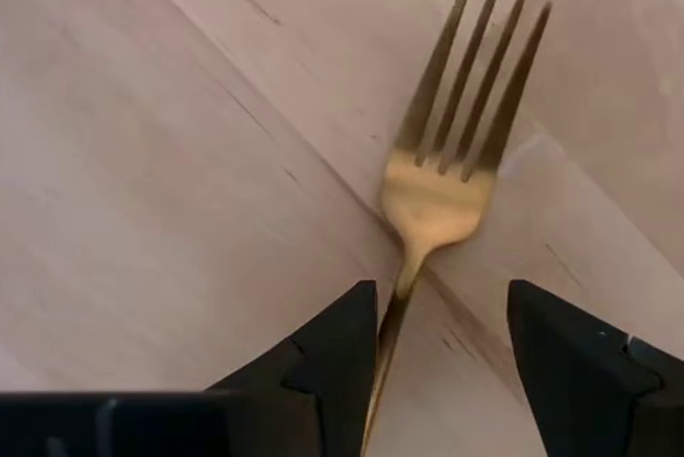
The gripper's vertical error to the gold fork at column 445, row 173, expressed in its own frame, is 1.1 inches up.
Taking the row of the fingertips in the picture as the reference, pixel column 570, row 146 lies above it.
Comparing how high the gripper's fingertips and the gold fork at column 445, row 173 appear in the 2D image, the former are lower.
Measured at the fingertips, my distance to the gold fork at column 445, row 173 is 1.1 inches.
